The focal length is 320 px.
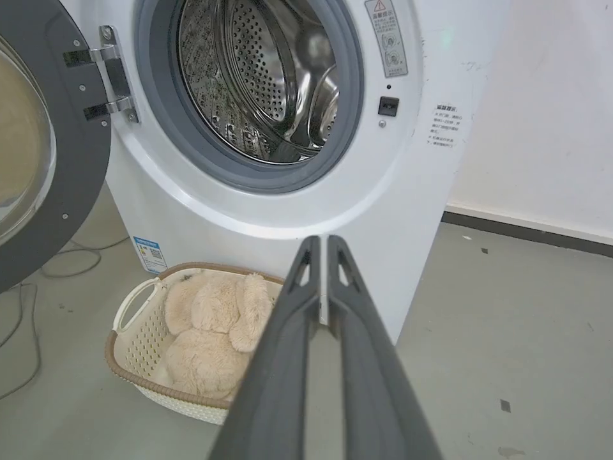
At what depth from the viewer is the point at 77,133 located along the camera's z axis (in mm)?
448

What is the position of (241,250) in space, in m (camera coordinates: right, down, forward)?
(-0.126, 0.041, 0.602)

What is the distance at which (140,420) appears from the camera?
53.8 centimetres

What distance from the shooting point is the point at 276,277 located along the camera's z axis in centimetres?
59.1

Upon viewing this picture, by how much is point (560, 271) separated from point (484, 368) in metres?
0.435

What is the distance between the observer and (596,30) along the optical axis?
593 millimetres

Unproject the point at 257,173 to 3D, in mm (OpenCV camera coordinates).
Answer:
(-83, -94, 526)

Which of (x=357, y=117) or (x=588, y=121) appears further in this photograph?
(x=588, y=121)

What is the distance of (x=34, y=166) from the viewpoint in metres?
0.417

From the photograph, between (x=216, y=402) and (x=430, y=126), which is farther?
(x=216, y=402)

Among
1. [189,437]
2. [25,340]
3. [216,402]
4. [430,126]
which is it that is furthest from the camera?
[25,340]

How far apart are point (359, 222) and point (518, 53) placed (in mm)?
584

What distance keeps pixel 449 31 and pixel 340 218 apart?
280 mm

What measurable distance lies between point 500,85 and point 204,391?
0.893m

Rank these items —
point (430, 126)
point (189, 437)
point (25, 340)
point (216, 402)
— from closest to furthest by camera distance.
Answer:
1. point (430, 126)
2. point (216, 402)
3. point (189, 437)
4. point (25, 340)

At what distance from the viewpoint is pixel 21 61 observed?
367 mm

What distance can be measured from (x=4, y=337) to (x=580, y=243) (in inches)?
58.06

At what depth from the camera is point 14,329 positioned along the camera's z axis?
67.8 centimetres

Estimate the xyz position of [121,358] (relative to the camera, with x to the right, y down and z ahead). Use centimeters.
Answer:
(-29.3, 20.3, 49.4)

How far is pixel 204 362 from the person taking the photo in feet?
1.677

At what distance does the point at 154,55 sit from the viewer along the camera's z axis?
454 mm

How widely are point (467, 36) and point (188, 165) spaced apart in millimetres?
449

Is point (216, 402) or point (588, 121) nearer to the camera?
point (216, 402)
